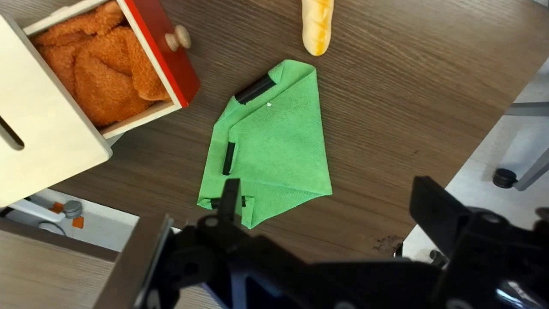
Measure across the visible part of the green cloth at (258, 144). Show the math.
True size: about 15.8 cm
Endpoints: (208, 152), (323, 136)
Size in pixels = sqrt((323 - 208)^2 + (152 - 136)^2) = 116 px
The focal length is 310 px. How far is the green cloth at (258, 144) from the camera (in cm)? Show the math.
Distance from the camera = focal length * true size / size in pixels = 310 * 15.8 / 116 = 42.2 cm
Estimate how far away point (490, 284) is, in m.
0.080
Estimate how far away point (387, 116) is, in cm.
40.2
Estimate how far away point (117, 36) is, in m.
0.302
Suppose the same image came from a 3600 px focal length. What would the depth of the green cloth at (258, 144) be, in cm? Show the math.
Distance from the camera = focal length * true size / size in pixels = 3600 * 15.8 / 116 = 490.3 cm
